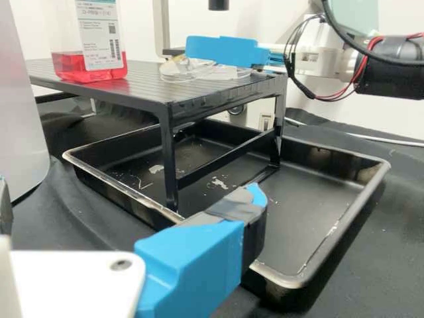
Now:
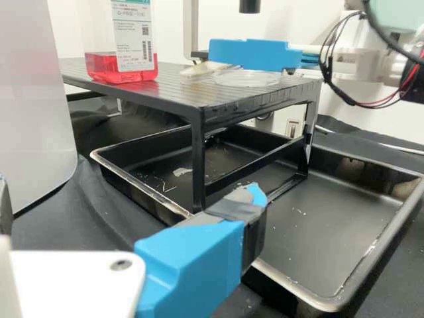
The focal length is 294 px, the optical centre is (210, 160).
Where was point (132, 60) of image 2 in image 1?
[99, 59]
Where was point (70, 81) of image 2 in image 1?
[38, 81]
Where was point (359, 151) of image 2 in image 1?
[326, 141]
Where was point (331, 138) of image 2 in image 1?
[301, 130]
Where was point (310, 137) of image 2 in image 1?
[280, 129]
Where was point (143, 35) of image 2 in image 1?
[110, 33]
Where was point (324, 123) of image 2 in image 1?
[296, 116]
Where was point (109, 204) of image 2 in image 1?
[84, 203]
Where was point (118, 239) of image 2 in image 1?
[93, 237]
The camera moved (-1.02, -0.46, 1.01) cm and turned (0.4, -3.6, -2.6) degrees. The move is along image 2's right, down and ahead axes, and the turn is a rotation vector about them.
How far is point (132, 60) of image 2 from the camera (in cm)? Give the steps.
In image 1: (99, 59)
Lens distortion: small
Corrected for the turn = (99, 59) rotated by (-0.4, 3.6, 2.6) degrees = (124, 59)
Disparity in x = 124 − 132 = -8 px, too small to triangulate
Estimated depth ≈ 35.6 cm
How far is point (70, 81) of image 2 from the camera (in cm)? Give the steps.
In image 1: (38, 81)
Lens distortion: small
Corrected for the turn = (38, 81) rotated by (-0.4, 3.6, 2.6) degrees = (66, 79)
Disparity in x = 66 − 70 = -4 px, too small to triangulate
Estimated depth ≈ 41.5 cm
